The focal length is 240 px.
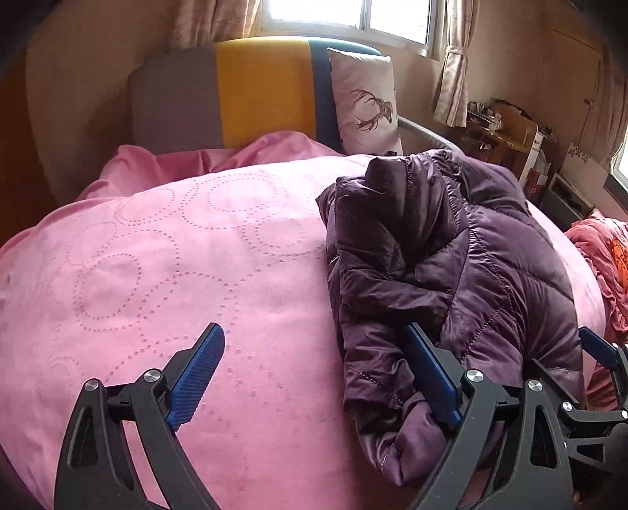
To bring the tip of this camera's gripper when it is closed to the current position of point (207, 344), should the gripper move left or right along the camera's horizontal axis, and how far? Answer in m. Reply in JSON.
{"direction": "left", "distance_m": 0.047}

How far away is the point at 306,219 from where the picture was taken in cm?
30.5

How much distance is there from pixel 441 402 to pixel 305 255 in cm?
21.0

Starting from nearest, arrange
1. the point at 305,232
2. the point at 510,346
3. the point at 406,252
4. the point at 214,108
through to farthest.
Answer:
the point at 510,346 → the point at 406,252 → the point at 305,232 → the point at 214,108

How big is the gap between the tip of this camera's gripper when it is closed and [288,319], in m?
0.078

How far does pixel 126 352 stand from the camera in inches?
6.31

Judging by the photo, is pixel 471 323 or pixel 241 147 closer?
pixel 471 323

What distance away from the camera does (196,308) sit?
0.669 ft

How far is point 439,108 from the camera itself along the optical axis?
1267mm

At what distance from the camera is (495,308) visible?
0.109 m

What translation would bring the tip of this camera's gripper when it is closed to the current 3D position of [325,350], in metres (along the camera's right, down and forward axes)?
(0.009, 0.034, 0.053)

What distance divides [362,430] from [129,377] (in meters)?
0.189

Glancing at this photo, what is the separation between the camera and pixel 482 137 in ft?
4.534

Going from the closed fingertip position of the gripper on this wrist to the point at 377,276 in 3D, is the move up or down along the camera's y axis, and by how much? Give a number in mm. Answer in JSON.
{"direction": "up", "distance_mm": 27}

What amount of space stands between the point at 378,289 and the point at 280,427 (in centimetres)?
11.4

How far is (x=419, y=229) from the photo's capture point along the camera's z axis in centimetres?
14.5

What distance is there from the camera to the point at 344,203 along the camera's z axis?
0.153 m

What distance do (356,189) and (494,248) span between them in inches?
4.08

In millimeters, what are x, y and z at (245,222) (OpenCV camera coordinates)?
(-88, -52, 297)

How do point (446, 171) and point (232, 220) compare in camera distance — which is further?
point (232, 220)

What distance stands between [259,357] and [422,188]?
6.78 inches

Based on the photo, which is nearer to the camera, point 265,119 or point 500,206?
point 500,206

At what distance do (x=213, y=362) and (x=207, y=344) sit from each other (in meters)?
0.012

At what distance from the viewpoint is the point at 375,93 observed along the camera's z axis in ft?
2.687

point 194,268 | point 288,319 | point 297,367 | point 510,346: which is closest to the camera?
point 510,346

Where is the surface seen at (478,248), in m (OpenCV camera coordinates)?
(0.109, -0.010, 0.136)

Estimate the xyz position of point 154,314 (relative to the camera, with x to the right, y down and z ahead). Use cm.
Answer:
(-15.5, 5.0, 19.5)
